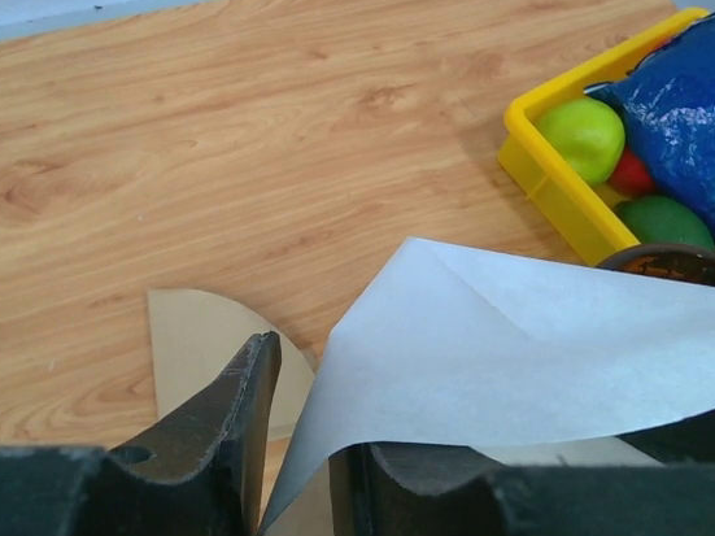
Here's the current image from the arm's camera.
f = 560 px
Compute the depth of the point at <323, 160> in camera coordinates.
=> About 18.5in.
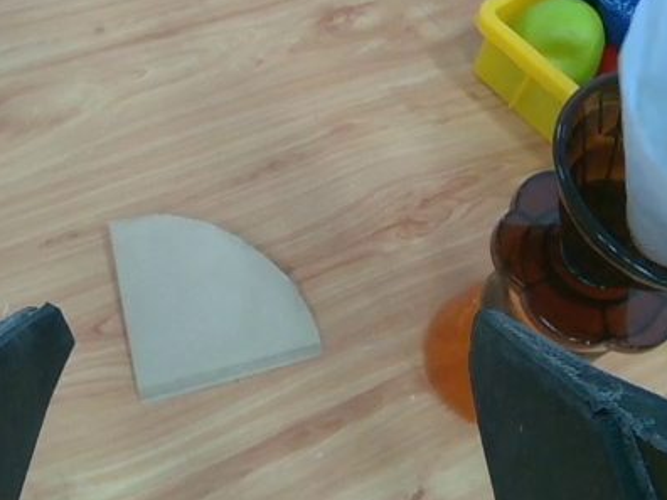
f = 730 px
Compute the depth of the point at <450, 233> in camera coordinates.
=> About 20.2in.
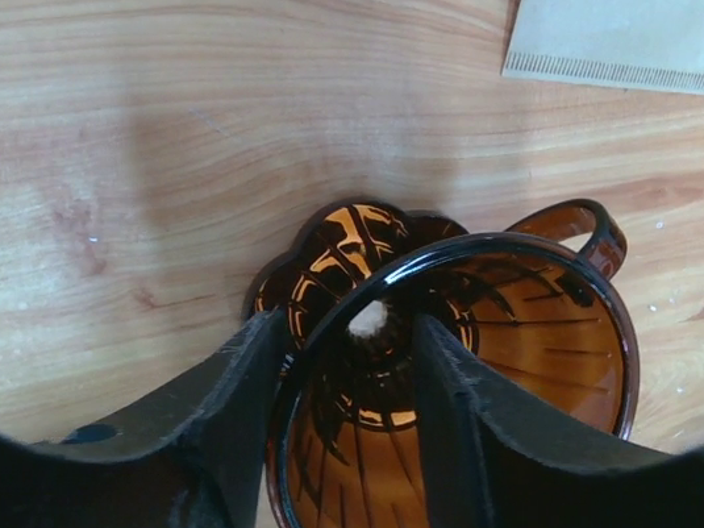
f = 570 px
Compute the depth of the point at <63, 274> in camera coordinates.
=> About 7.2in.
